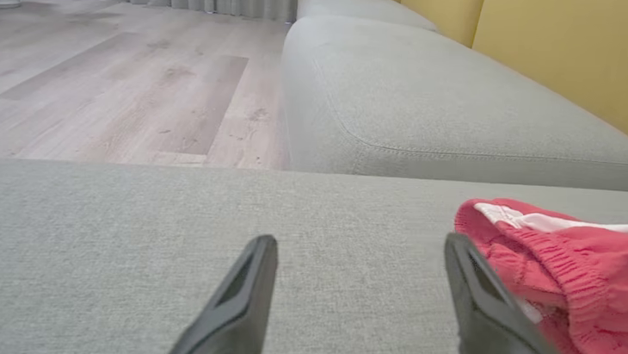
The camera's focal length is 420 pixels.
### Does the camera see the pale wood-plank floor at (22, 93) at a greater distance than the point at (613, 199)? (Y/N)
Y

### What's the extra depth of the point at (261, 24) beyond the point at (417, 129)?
2663 mm

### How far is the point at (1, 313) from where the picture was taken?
201 mm

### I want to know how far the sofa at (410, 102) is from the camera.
644 mm

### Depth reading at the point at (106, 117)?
1385 mm

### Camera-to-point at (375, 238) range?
274 mm

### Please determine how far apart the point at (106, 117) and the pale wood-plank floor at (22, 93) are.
354 mm

